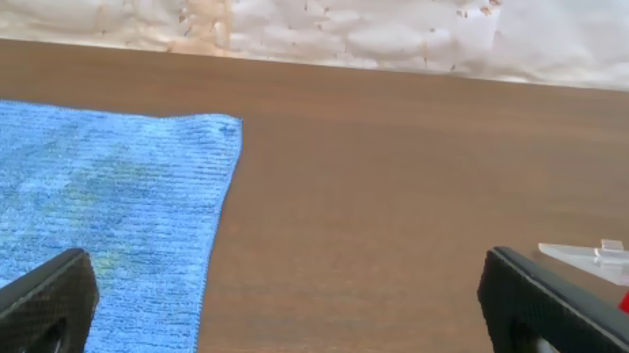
How big is the gap between the gripper tips and the cloth at (x=29, y=181)? -> I'd put it at 340mm.
